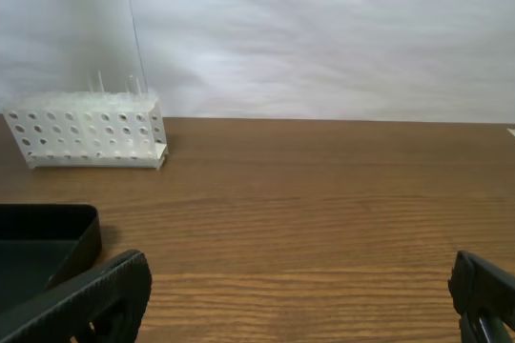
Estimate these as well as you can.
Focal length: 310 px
Determine whether the black tray at pixel 47,233 is within 0.47 meters of the end-effector fingertips. Answer yes or no.
Answer: Yes.
fingertips to the white perforated rack at pixel 81,129 under 0.3 meters? Answer yes or no.
Answer: No.
